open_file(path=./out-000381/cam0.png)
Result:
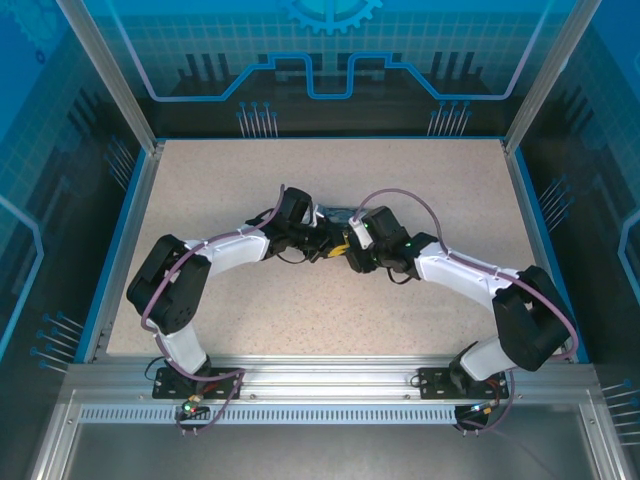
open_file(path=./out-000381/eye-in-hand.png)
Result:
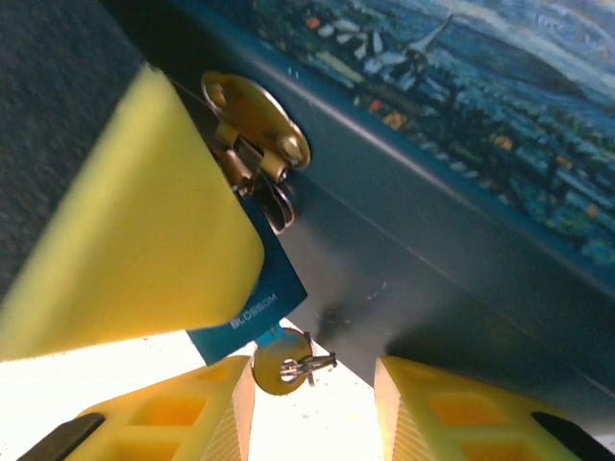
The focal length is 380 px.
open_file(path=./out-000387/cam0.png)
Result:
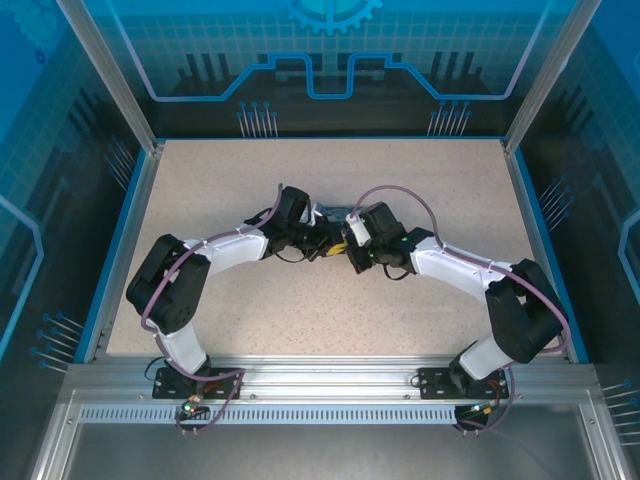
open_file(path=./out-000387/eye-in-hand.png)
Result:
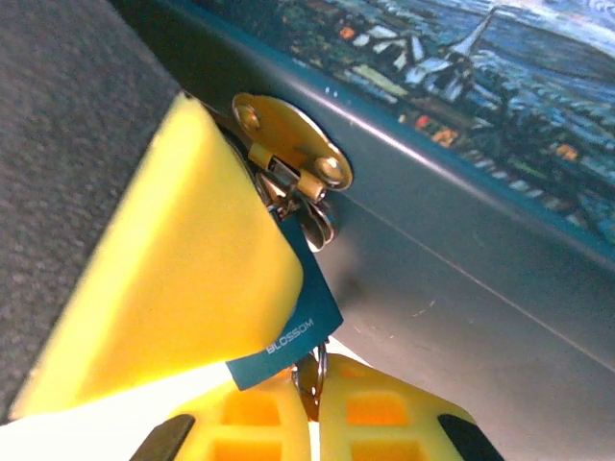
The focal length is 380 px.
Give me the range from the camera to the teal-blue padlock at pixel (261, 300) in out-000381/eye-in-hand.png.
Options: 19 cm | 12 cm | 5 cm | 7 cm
7 cm
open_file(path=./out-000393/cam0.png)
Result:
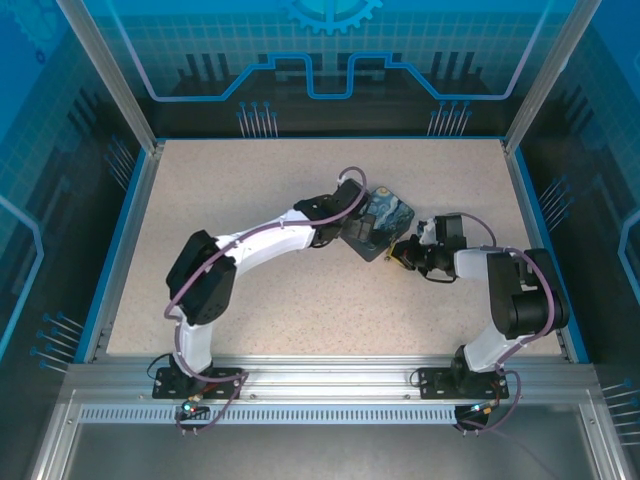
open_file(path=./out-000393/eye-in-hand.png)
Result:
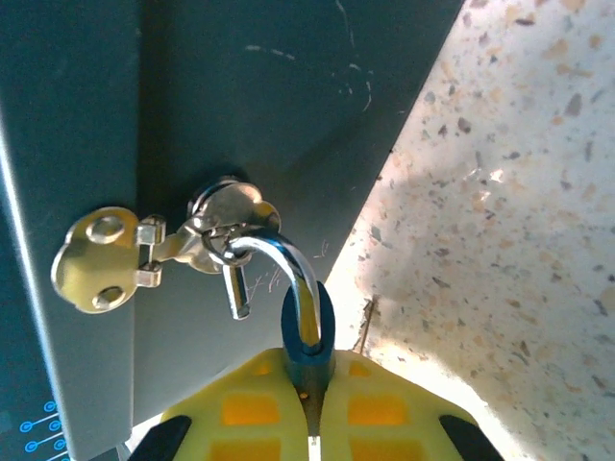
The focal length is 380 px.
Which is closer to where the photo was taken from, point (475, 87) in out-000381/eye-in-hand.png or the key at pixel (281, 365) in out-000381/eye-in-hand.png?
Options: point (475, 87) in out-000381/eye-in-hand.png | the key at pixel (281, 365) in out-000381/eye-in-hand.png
point (475, 87) in out-000381/eye-in-hand.png
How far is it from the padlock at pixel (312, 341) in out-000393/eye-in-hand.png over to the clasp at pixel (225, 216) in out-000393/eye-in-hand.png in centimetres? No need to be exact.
3 cm
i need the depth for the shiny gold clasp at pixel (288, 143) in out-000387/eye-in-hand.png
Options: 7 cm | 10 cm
7 cm
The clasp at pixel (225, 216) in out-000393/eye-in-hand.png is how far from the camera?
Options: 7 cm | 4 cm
7 cm
